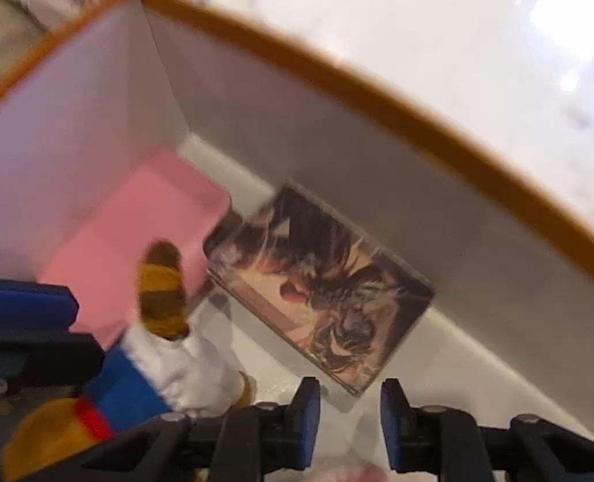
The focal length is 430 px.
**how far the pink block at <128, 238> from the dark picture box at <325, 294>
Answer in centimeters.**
12.1 centimeters

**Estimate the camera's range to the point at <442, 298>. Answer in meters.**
0.187 meters

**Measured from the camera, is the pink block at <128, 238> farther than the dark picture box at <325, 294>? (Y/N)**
Y

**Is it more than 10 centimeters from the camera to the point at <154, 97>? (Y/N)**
Y

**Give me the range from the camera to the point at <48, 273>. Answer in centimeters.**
22.9 centimeters

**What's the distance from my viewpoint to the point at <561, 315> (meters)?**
0.123 meters

